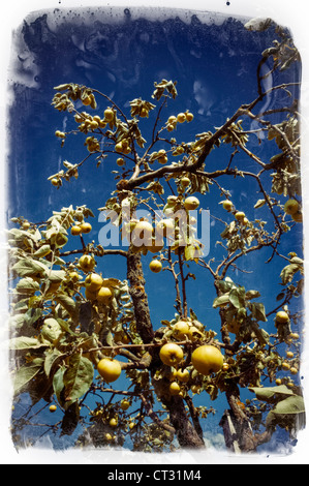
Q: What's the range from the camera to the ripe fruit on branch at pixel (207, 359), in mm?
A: 646 millimetres
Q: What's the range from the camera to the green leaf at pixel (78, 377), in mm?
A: 534 millimetres
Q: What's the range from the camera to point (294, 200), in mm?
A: 810 millimetres
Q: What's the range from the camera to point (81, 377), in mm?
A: 534 millimetres
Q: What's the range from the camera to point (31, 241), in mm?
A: 830 millimetres
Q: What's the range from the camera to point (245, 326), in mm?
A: 747 millimetres
